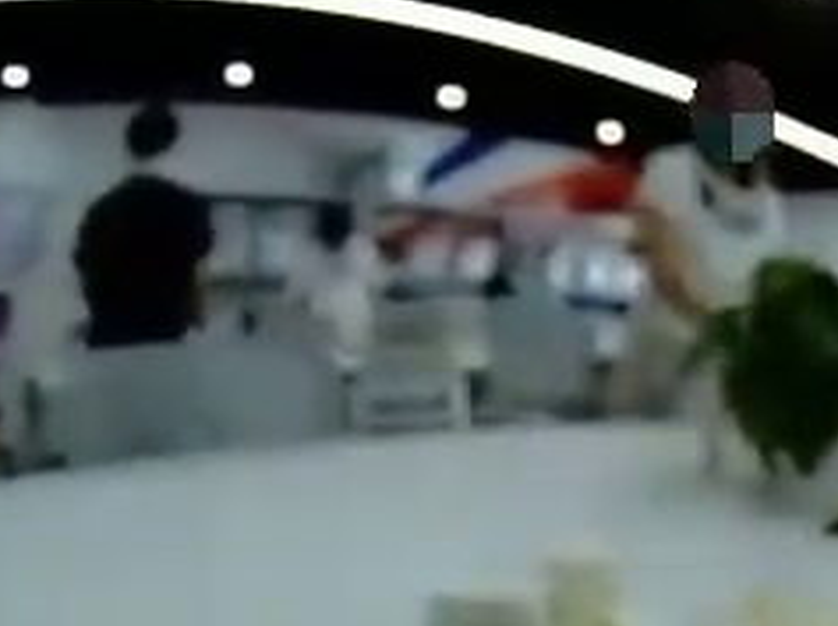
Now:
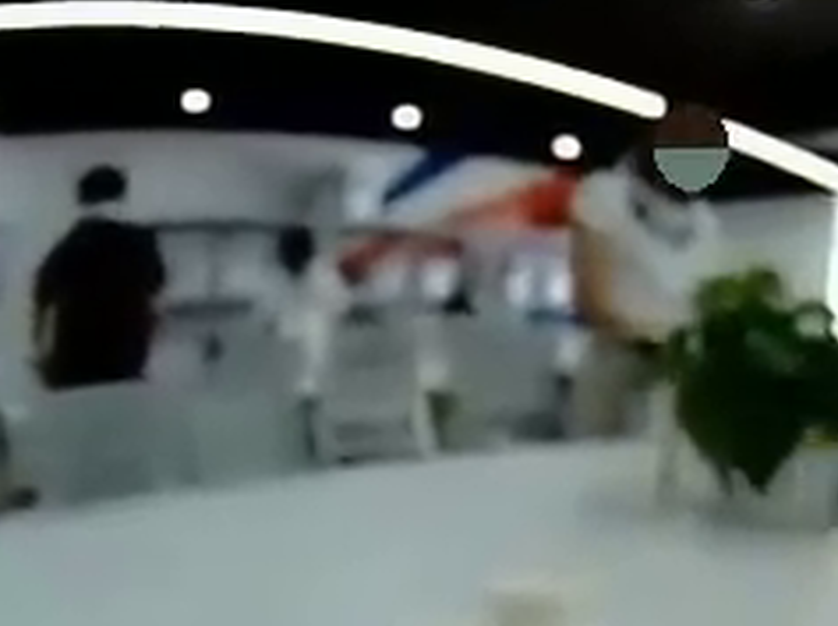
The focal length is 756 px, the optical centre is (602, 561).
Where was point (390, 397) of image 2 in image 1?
[427, 374]
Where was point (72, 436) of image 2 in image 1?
[105, 402]
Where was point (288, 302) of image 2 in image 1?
[324, 279]
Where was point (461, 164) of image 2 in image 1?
[504, 146]
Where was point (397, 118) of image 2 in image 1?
[442, 98]
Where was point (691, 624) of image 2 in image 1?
[737, 602]
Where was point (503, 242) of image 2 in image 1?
[544, 225]
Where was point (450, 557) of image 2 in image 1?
[492, 527]
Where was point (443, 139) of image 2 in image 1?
[487, 121]
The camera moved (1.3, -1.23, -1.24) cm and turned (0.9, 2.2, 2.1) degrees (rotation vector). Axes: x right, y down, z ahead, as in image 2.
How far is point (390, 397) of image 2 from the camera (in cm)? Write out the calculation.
Same point in image 1: (427, 374)
Lens distortion: too large to triangulate
Estimated depth ≈ 296.5 cm
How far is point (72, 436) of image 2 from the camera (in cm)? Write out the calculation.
Same point in image 1: (105, 402)
Lens distortion: too large to triangulate
Estimated depth ≈ 87.3 cm
